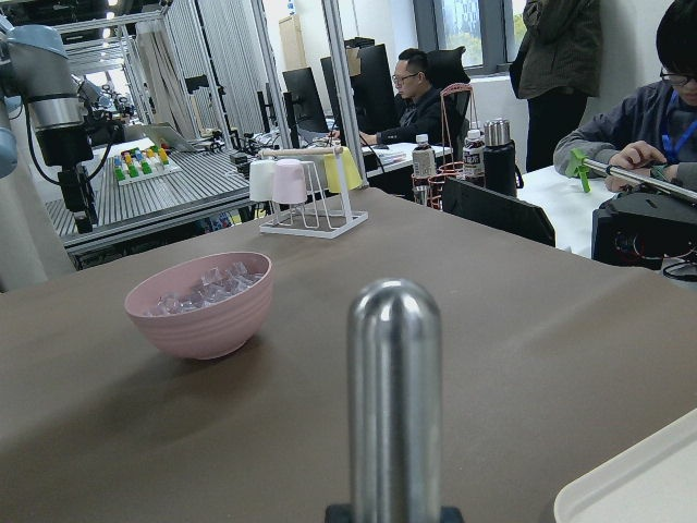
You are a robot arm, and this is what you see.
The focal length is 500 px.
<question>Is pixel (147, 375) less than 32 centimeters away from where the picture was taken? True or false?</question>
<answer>False</answer>
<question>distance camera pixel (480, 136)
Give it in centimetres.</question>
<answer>127.0 centimeters</answer>
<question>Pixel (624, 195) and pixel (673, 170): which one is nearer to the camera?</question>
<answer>Pixel (624, 195)</answer>
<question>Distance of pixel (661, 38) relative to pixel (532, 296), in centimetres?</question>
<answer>96.8 centimeters</answer>
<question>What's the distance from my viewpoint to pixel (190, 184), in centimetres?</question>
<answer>217.6 centimeters</answer>
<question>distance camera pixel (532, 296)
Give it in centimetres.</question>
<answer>66.9 centimeters</answer>
